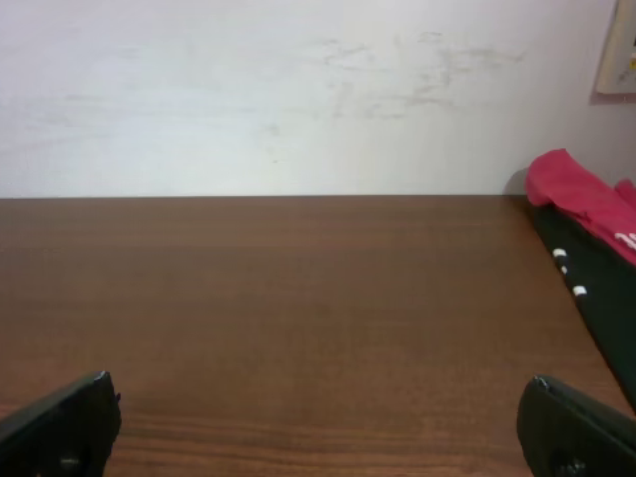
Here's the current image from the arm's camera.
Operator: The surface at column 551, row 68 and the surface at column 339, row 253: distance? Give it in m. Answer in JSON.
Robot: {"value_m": 0.36}
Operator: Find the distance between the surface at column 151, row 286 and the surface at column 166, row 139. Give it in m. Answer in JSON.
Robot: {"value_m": 0.26}
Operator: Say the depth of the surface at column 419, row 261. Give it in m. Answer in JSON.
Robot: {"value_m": 0.46}
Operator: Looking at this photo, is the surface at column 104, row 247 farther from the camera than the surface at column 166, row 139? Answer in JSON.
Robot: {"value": false}
